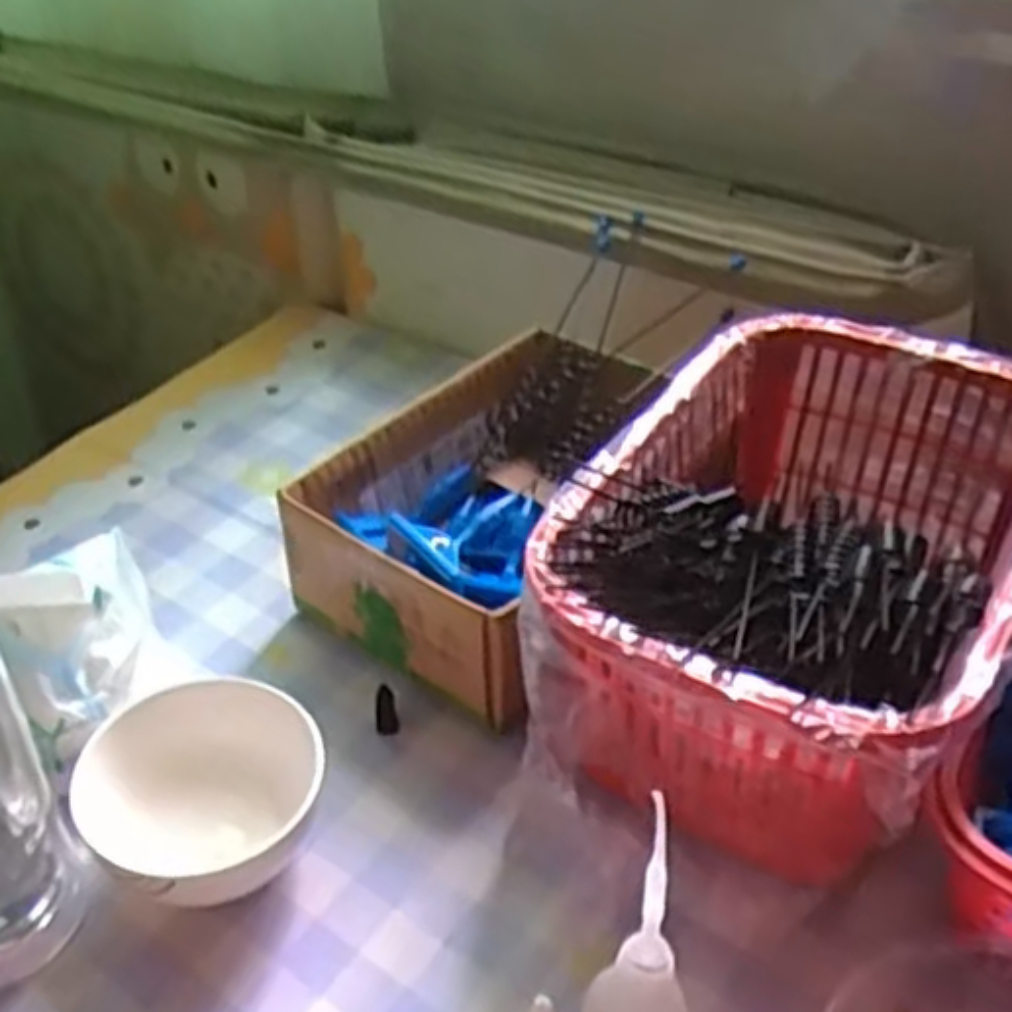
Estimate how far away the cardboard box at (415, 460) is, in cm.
54.0
